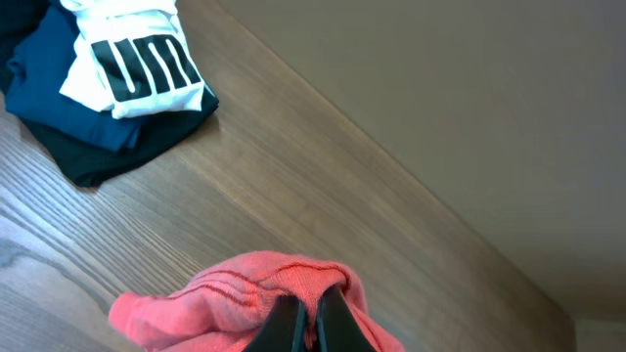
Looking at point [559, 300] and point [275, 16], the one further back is point [559, 300].
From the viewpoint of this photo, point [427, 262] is 29.8 inches away.
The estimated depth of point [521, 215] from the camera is 30.6 inches.
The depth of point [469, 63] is 22.7 inches.
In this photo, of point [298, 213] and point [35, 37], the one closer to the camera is point [35, 37].
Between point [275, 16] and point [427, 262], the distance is 26.3 inches.
